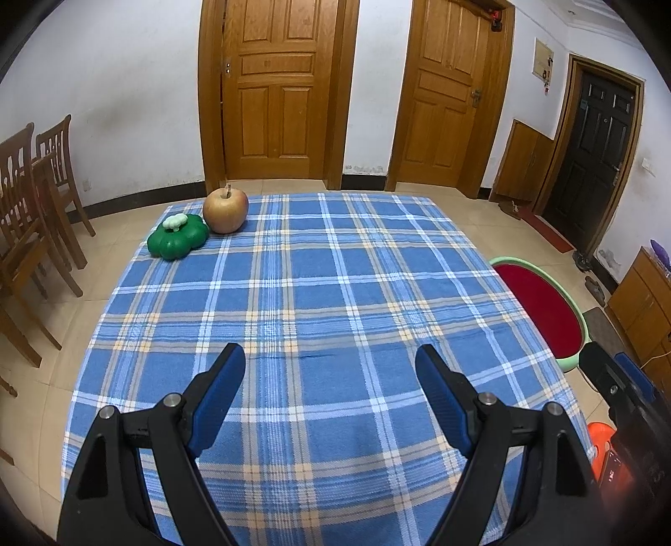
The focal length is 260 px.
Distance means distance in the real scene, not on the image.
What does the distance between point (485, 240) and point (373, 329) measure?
166.2 centimetres

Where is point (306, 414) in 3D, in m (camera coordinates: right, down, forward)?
(-0.020, 0.106, 0.181)

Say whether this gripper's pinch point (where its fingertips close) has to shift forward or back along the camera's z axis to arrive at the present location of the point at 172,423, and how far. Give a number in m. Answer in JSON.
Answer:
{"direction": "back", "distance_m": 0.075}

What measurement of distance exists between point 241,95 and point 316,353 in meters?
1.947

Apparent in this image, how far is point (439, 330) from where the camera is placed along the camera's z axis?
25.5 cm

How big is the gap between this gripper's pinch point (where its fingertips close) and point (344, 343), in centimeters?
11.0

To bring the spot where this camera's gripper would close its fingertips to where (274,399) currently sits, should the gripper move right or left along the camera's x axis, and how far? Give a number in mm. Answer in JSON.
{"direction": "left", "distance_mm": 46}

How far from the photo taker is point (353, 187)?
1.864 m

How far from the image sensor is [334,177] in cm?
177.7

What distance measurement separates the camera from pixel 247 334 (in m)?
0.233

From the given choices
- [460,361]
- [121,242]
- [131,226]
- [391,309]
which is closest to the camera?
[460,361]

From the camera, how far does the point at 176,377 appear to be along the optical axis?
0.187m

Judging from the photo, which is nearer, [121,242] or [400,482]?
[400,482]

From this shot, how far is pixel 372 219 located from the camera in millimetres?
419

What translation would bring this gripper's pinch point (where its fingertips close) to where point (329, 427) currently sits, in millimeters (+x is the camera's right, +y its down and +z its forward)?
(-2, 80, 44)

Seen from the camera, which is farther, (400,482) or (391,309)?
(391,309)

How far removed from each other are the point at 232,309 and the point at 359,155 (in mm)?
1726

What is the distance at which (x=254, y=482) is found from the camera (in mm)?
134

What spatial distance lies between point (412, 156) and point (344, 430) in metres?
2.229

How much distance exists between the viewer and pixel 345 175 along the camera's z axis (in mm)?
1784

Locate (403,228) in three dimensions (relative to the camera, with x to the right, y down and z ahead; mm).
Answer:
(115, -81, 406)

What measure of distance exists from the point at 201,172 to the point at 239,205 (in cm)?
156.2

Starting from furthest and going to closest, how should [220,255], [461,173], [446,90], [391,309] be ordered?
[461,173], [446,90], [220,255], [391,309]

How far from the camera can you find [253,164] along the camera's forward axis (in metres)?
1.814

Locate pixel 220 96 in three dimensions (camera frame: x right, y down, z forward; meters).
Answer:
(-0.810, -1.302, 1.391)

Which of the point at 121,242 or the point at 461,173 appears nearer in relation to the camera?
the point at 121,242

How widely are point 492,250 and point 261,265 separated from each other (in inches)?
63.95
